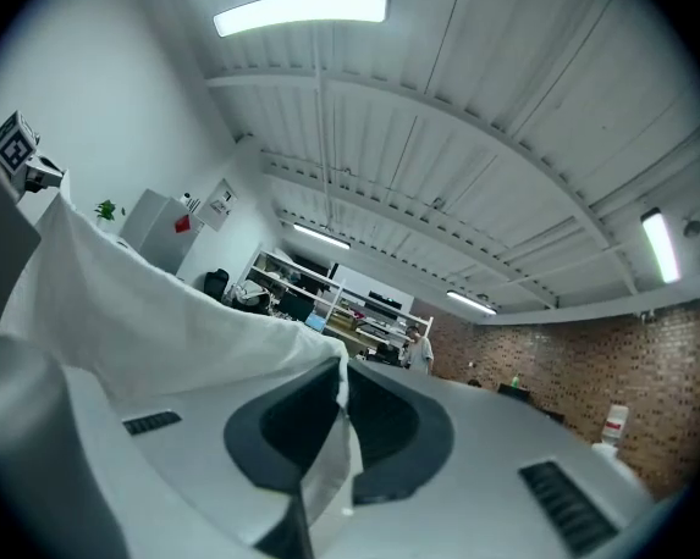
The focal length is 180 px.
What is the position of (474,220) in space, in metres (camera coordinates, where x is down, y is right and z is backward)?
(-0.689, 1.489, -1.890)

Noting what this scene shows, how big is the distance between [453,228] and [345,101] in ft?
6.398

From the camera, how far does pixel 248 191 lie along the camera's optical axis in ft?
7.672

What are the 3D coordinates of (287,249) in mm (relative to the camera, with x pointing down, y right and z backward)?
(-787, -1650, -4648)

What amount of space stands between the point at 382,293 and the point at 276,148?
3810 mm

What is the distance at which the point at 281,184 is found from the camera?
287.7 cm

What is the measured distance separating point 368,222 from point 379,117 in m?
1.797

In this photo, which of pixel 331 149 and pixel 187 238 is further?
pixel 331 149

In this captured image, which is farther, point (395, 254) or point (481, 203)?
point (395, 254)

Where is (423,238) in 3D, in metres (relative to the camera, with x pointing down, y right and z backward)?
(-0.636, 1.157, -2.740)

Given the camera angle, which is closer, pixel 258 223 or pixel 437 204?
pixel 437 204

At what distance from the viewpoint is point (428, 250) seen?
9.808ft

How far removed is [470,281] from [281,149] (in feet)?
12.980

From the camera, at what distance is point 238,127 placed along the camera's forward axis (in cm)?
176.0

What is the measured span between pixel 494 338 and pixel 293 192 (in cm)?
517.0

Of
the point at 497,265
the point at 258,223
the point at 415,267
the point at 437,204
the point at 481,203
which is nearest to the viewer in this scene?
the point at 481,203

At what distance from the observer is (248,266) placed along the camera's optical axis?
3.503 metres

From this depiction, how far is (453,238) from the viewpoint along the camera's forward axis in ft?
7.645

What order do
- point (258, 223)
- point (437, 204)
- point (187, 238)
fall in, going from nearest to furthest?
point (187, 238) → point (437, 204) → point (258, 223)

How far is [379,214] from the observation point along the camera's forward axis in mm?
2358

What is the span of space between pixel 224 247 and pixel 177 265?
1074 millimetres

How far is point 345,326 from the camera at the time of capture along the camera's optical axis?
11.361 feet

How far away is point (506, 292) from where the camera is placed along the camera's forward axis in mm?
2929
